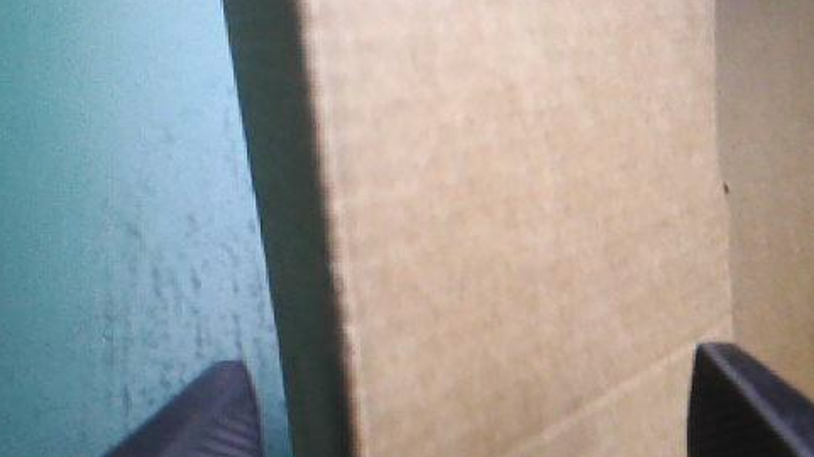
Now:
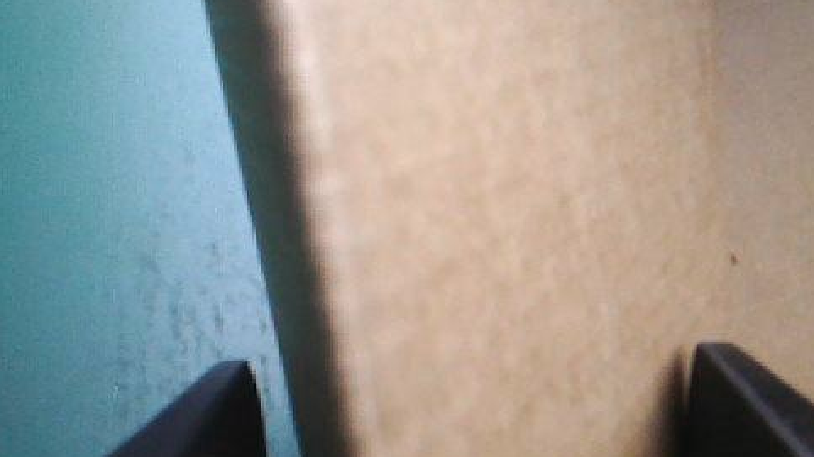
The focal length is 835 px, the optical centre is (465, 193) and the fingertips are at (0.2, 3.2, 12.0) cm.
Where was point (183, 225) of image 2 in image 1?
[163, 198]
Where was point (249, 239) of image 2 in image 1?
[224, 211]
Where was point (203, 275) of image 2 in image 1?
[182, 242]
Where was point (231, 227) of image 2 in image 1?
[206, 200]
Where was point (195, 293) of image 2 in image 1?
[175, 258]
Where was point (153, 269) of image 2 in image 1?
[136, 236]
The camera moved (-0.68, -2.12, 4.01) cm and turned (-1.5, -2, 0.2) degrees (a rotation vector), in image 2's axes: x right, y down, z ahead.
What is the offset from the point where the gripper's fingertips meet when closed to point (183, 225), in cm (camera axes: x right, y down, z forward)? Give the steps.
In image 1: (163, 198)
Lens distortion: small
Corrected for the turn = (163, 198) rotated by (1.5, 2, -0.2) degrees = (195, 177)
Disparity in y = 177 − 225 = -48 px
Pixels from centre = 177 − 193 = -16 px
Depth = (focal length × move down − pixels from centre × move ahead) ÷ disparity = (835 × (-2.12) − (-16) × 4.01) ÷ (-48) = (-1770.2 − (-64.16)) ÷ (-48) = -1706.04 ÷ (-48) = 35.5 cm
Right of the camera = (x − centre x) × depth ÷ focal length = (183 − 465) × 35.5 ÷ 835 = -12.0 cm
Down from the camera = (y − centre y) × depth ÷ focal length = (225 − 193) × 35.5 ÷ 835 = 1.4 cm
From the fingertips = (right, down, depth) − fingertips = (-12.0, 1.4, 35.5) − (0.2, 3.2, 12.0) = (-12.2, -1.8, 23.5) cm
Would the fingertips close on that exact spot? no
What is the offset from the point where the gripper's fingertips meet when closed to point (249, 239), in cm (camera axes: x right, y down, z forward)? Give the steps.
In image 1: (224, 211)
Lens distortion: small
Corrected for the turn = (224, 211) rotated by (1.5, 2, -0.2) degrees = (255, 190)
Disparity in y = 190 − 239 = -49 px
Pixels from centre = 190 − 193 = -3 px
Depth = (focal length × move down − pixels from centre × move ahead) ÷ disparity = (835 × (-2.12) − (-3) × 4.01) ÷ (-49) = (-1770.2 − (-12.03)) ÷ (-49) = -1758.17 ÷ (-49) = 35.9 cm
Right of the camera = (x − centre x) × depth ÷ focal length = (249 − 465) × 35.9 ÷ 835 = -9.3 cm
Down from the camera = (y − centre y) × depth ÷ focal length = (239 − 193) × 35.9 ÷ 835 = 2.0 cm
From the fingertips = (right, down, depth) − fingertips = (-9.3, 2.0, 35.9) − (0.2, 3.2, 12.0) = (-9.5, -1.2, 23.9) cm
Would the fingertips close on that exact spot? no
